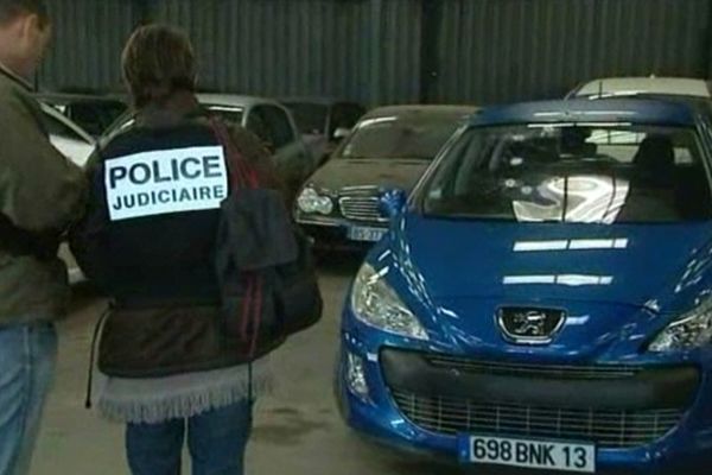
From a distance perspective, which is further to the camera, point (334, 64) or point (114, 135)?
point (334, 64)

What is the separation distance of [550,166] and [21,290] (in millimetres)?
2769

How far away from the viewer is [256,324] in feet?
7.80

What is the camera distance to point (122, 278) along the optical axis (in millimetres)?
2373

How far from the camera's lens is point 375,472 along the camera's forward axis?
3.94 metres

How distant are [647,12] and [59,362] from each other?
10786 millimetres

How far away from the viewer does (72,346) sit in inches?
223

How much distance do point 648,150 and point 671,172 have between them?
17 centimetres

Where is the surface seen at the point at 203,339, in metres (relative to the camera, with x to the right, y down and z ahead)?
(-0.34, 0.23, 2.39)

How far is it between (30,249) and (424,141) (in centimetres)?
631

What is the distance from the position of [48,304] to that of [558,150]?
278cm

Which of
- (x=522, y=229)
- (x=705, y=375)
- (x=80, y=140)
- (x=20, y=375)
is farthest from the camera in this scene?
(x=80, y=140)

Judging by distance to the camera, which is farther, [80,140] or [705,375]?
[80,140]

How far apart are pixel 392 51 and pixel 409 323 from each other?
38.0 ft

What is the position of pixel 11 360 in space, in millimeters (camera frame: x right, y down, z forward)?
(-734, 262, 2260)

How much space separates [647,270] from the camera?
11.7 ft

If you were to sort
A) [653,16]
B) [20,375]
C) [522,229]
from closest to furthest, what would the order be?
[20,375]
[522,229]
[653,16]

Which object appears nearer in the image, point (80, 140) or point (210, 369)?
point (210, 369)

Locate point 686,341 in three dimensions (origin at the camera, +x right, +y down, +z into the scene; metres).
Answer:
(1.04, 0.33, 3.34)

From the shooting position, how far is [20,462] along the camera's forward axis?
2.39m

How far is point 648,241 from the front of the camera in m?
3.81

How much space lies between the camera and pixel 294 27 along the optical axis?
15211mm

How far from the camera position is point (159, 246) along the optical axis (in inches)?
91.6
